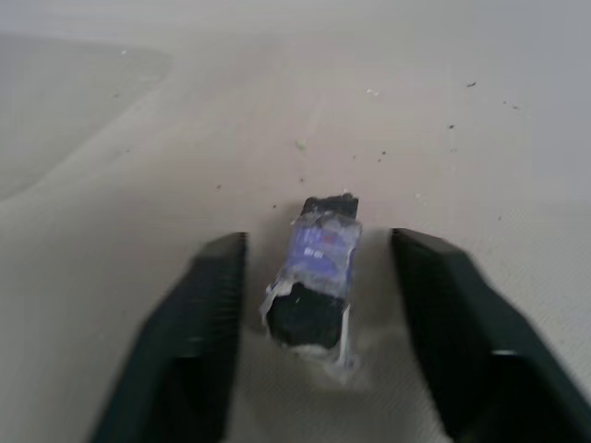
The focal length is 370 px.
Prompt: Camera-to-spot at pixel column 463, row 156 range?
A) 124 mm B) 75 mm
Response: A

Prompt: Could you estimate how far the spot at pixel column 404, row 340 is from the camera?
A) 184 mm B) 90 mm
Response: B

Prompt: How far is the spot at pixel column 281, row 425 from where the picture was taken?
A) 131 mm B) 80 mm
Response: B

